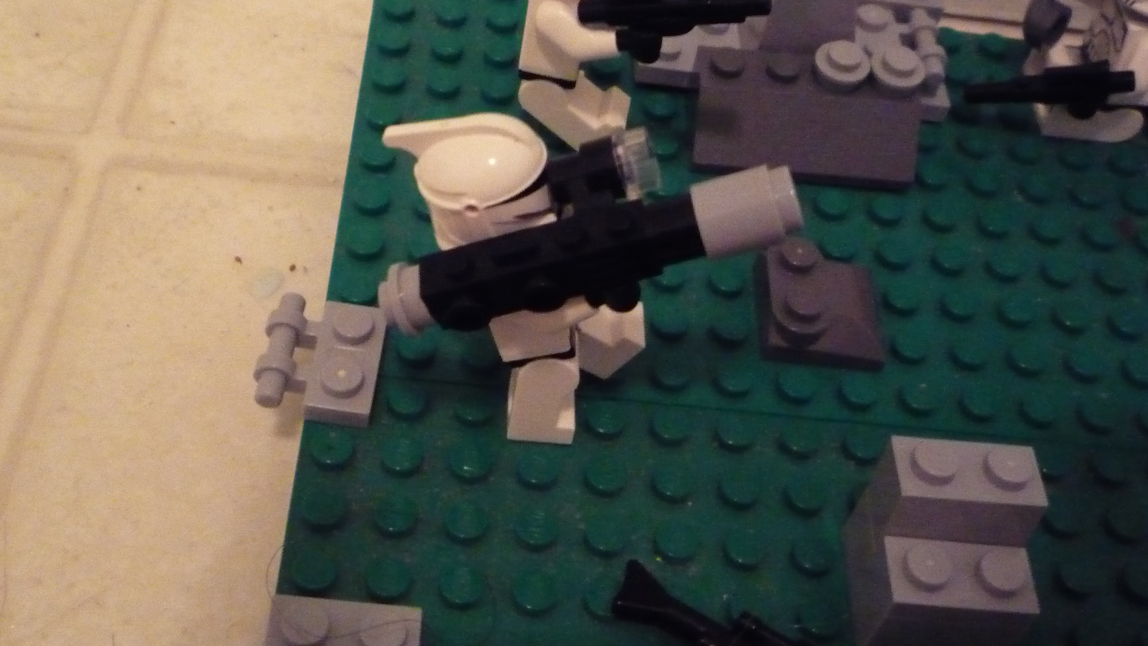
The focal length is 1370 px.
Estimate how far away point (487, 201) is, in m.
0.14
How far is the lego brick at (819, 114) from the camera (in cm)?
19.9
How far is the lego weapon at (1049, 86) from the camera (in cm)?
20.0
